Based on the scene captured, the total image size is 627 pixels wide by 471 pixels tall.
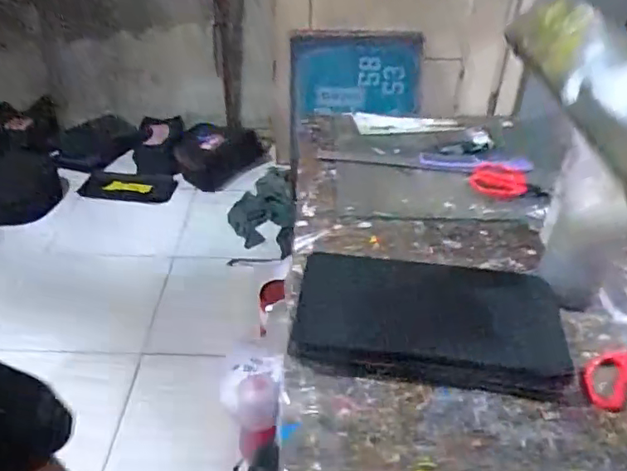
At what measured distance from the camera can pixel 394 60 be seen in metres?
2.040

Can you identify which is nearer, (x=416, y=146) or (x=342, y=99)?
(x=416, y=146)

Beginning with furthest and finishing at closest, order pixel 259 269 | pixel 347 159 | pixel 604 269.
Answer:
pixel 259 269
pixel 347 159
pixel 604 269

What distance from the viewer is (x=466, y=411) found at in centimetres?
58.1

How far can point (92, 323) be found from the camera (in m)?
2.104

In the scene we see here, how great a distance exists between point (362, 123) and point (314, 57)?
1.042 m

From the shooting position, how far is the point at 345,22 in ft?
7.447

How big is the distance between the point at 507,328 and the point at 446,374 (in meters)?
0.089

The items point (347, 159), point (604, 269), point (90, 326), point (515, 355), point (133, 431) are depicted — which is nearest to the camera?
point (515, 355)

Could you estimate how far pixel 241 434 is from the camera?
3.967 ft

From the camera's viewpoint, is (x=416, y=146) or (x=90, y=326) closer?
(x=416, y=146)

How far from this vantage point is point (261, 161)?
2500 mm

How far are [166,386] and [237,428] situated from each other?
25.7cm

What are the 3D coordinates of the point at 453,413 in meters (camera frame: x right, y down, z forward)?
(0.143, 0.182, 0.579)

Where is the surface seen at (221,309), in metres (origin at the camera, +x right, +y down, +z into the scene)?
(-0.302, 0.242, 1.848)

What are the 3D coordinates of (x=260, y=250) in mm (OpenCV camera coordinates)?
(-184, 53, 1945)

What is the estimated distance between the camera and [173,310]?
1933 mm

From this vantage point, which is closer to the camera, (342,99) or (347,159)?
(347,159)

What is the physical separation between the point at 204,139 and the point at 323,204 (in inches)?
69.84

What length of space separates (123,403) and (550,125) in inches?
45.34

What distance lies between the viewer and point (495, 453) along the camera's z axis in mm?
541

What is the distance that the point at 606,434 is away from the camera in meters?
0.568

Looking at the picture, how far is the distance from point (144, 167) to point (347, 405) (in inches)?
95.98
